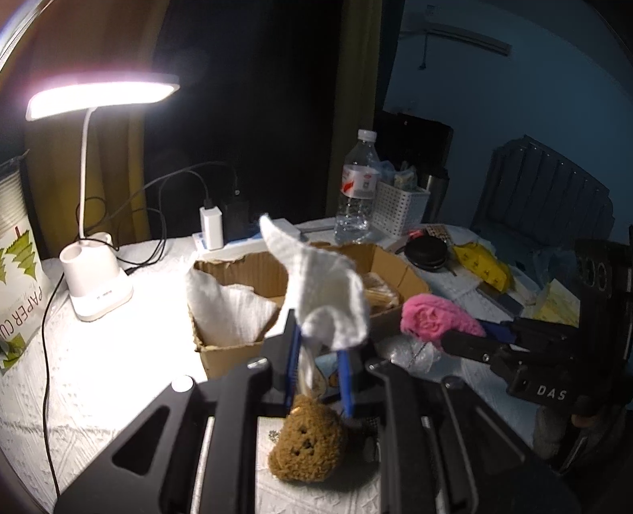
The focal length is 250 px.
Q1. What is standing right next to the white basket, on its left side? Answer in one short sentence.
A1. A clear plastic bottle is standing next to the basket.

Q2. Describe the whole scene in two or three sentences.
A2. A dark gripper reaches over a table with a pale patterned cover, holding a piece of cloth above a cluttered work area. Various containers and small items are spread around, and a lit lamp brightens the left side. The rest of the room behind the table is dim.

Q3. What's the camera depth reading for the spot at pixel <510, 261> (meters)? Tell me briefly.
A3. Somewhere near 1.290 metres.

Q4. depth from camera for the brown fluffy toy at <308, 447>
Use meters. Answer in a sentence.
A4. The camera is 0.138 metres from the brown fluffy toy at <308, 447>.

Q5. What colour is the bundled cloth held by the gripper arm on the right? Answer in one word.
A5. Pink

Q6. Find the depth of the spot at pixel <238, 107>. Use meters. Answer in a sentence.
A6. It's about 0.686 metres away.

